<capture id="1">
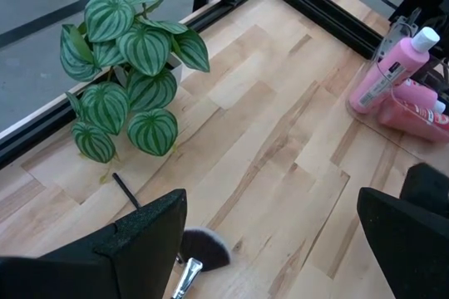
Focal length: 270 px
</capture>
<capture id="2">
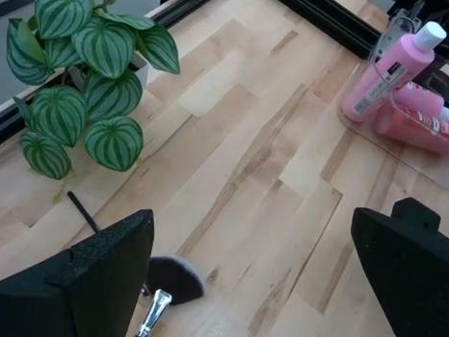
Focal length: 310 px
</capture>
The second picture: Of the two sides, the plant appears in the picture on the left.
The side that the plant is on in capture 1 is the left.
